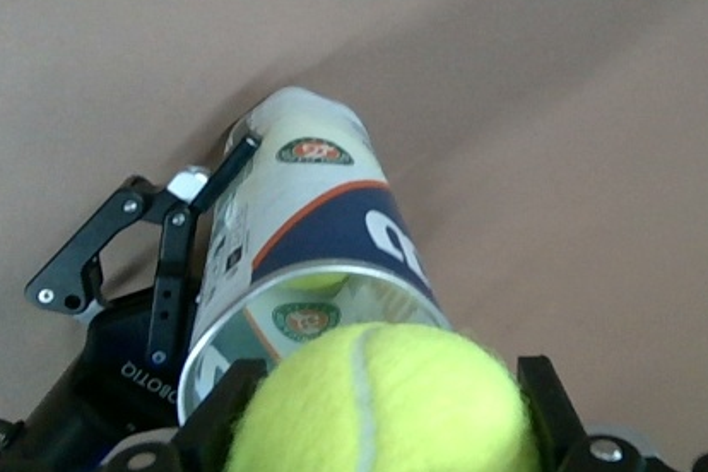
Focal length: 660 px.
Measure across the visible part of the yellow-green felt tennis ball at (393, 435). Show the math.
Actual span ≈ 5.3 cm
Edge pixels: (235, 435), (532, 435)
Apparent span = 532 - 235 = 297 px
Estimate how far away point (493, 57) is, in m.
0.379
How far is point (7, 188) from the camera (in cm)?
33.5
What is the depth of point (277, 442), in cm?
10.7
